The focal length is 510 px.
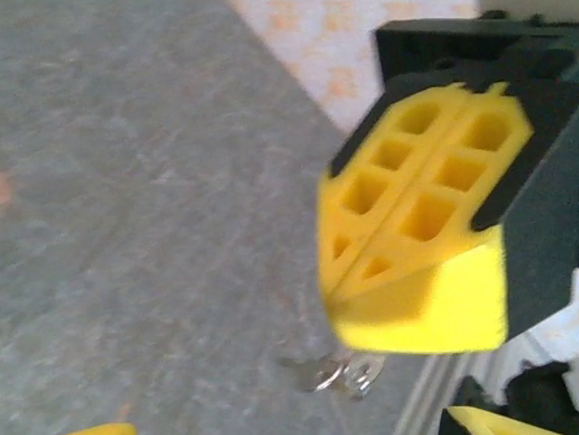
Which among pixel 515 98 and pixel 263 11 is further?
pixel 263 11

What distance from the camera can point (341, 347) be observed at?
0.508 metres

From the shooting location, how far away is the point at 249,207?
544mm

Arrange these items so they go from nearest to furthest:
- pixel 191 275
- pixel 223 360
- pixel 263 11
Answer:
pixel 223 360, pixel 191 275, pixel 263 11

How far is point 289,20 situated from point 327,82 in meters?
0.112

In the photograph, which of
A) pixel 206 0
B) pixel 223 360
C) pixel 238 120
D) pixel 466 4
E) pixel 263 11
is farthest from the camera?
pixel 263 11

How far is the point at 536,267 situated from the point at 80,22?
22.03 inches

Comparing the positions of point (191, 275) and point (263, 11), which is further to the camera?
point (263, 11)

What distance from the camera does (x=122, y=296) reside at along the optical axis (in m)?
0.390

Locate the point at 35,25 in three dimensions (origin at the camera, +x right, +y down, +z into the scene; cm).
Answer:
(-24.9, -18.8, 50.4)

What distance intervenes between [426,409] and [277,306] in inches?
7.94

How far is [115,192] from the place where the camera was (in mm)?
445

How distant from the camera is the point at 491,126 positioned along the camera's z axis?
0.116 meters

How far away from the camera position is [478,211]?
102mm

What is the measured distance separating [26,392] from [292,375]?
8.62 inches

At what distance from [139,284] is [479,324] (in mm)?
338

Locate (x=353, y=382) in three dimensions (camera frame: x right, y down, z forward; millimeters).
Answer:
(62, 160, 489)

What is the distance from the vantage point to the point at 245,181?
56.7 cm

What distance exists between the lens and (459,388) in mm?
592

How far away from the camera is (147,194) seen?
0.467 meters

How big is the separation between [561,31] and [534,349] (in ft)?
2.431

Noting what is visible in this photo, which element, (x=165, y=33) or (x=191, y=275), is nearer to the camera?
(x=191, y=275)

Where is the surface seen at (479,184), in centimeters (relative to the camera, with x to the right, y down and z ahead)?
(3.9, -0.7, 10.6)
